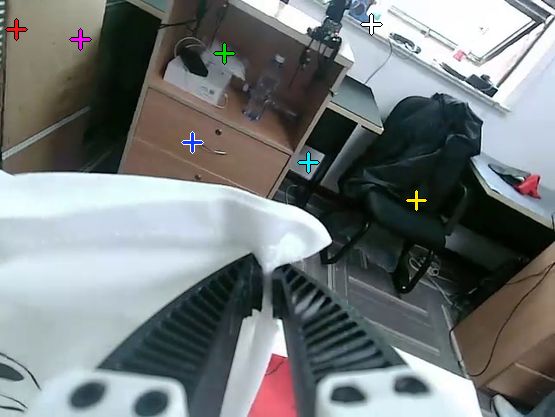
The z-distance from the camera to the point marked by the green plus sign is 158 cm.
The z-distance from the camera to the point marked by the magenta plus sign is 136 cm.
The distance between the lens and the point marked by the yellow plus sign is 196 cm.
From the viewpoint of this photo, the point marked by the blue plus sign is 147 cm away.
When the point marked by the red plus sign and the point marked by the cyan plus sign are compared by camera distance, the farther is the point marked by the cyan plus sign.
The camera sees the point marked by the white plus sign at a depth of 207 cm.
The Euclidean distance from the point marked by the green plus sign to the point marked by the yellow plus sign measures 114 cm.
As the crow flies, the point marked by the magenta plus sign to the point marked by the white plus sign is 142 cm.
